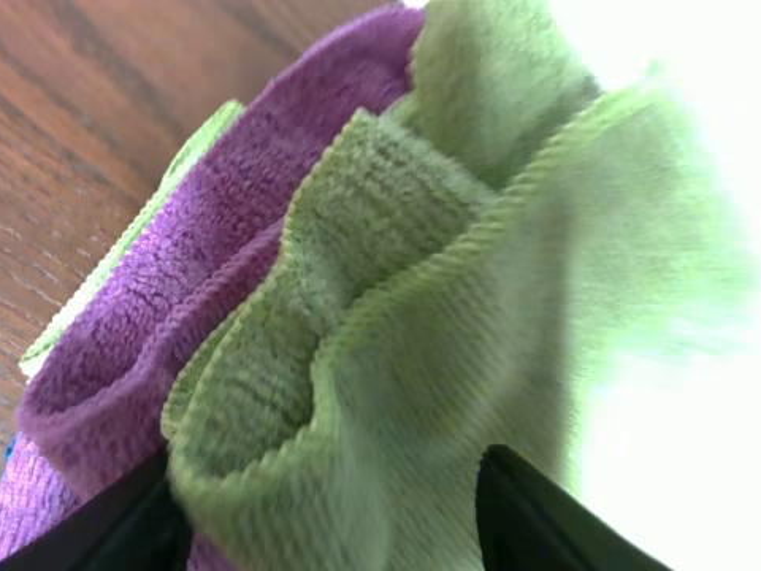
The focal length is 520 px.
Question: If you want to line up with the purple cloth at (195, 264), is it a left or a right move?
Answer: left

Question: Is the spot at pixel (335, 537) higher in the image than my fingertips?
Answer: no

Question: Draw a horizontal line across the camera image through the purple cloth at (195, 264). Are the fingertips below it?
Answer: yes

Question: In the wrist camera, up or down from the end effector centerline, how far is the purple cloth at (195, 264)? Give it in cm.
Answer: up 3.0

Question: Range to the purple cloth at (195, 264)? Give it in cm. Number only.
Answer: 10.4

